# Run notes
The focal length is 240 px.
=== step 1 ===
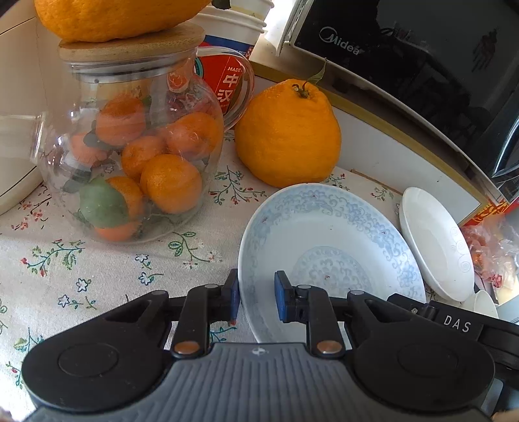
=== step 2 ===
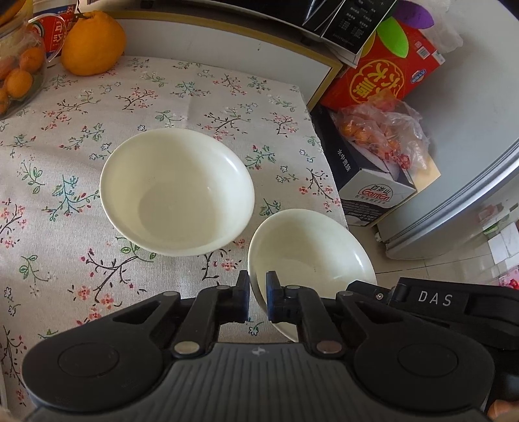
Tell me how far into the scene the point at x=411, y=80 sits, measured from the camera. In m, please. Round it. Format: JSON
{"answer_m": 0.49}
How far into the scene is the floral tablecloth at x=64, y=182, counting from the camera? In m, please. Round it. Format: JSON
{"answer_m": 0.17}
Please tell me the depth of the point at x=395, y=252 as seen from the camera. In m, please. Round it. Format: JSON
{"answer_m": 0.69}
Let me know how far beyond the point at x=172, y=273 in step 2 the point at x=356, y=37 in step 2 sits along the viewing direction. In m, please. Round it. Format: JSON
{"answer_m": 0.11}
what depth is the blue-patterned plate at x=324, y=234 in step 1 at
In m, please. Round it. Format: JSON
{"answer_m": 0.21}
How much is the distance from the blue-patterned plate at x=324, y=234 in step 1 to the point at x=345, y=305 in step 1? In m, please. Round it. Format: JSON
{"answer_m": 0.12}
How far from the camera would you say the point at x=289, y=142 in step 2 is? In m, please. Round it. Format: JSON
{"answer_m": 0.31}
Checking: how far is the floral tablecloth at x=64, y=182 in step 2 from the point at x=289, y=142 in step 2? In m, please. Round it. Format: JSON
{"answer_m": 0.27}
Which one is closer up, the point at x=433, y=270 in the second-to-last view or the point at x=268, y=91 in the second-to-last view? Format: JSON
{"answer": "point at x=268, y=91 in the second-to-last view"}
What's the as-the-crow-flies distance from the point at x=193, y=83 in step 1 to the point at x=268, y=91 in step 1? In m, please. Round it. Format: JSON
{"answer_m": 0.08}
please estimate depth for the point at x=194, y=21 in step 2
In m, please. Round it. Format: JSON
{"answer_m": 0.28}
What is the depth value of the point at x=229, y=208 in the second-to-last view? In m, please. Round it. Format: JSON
{"answer_m": 0.20}
